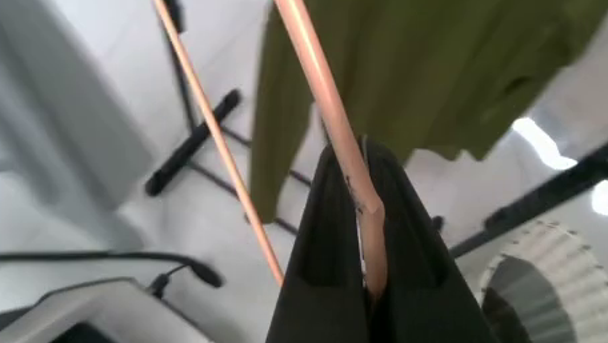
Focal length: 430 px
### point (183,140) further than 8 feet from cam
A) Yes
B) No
B)

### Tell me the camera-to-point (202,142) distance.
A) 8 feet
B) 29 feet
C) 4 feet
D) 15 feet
C)

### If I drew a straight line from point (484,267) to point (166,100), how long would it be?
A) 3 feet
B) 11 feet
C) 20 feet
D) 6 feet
A)

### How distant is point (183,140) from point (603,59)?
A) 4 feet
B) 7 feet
A)

